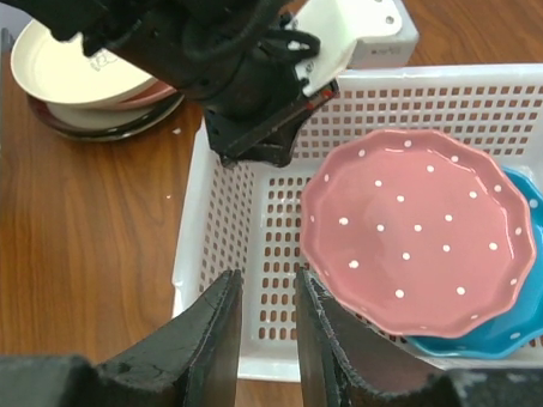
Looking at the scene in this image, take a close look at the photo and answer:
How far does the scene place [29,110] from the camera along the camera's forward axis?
23.39 inches

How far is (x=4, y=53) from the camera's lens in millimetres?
656

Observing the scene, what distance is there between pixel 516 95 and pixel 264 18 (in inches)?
11.13

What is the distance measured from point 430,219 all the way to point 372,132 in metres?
0.097

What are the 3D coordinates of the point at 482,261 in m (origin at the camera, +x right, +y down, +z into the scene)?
(0.177, 0.049, 0.393)

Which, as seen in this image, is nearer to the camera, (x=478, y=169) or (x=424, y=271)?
(x=424, y=271)

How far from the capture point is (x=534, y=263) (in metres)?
0.401

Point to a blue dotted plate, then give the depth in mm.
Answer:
(531, 287), 390 mm

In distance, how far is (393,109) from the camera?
0.436 metres

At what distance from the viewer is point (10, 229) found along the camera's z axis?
51.0 centimetres

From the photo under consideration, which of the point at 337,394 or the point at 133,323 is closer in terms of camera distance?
the point at 337,394

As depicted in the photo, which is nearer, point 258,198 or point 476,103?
point 476,103

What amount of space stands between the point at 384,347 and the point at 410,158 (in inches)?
15.01

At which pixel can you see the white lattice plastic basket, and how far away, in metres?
(237, 228), 0.429 metres

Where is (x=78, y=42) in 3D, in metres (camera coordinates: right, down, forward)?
(-0.227, -0.189, 0.558)

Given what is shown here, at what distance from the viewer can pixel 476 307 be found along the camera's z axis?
14.81 inches

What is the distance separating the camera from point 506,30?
0.565 meters

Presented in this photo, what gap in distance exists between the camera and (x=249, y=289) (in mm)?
433

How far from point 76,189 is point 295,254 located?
0.260m
